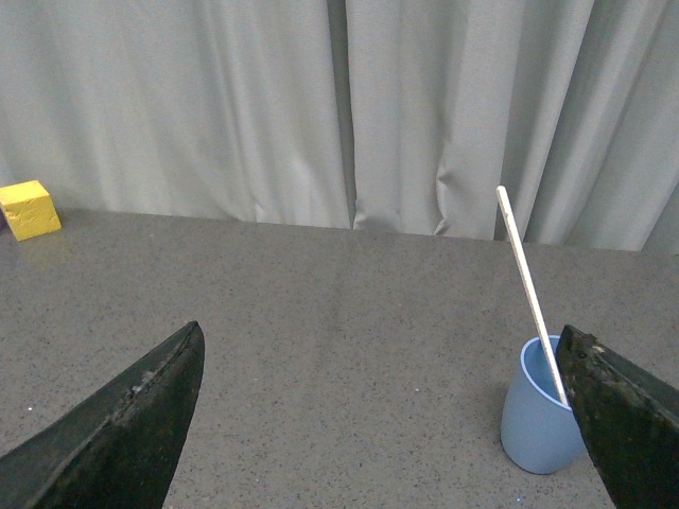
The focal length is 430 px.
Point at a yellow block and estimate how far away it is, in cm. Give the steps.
Pixel: (29, 208)
Endpoints: (19, 184), (38, 235)
Span in the image = √((38 - 19)² + (235 - 184)²) = 54 px
Physical span ≈ 8.0 cm
Distance from the camera = focal length × physical span / span in the image = 430 × 8.0 / 54 = 63.7 cm
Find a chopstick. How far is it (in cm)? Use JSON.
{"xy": [527, 280], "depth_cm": 32.1}
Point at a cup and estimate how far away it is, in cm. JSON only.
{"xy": [536, 419], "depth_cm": 32.4}
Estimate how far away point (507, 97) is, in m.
0.57
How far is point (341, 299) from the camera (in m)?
0.55
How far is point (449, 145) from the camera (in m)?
0.60
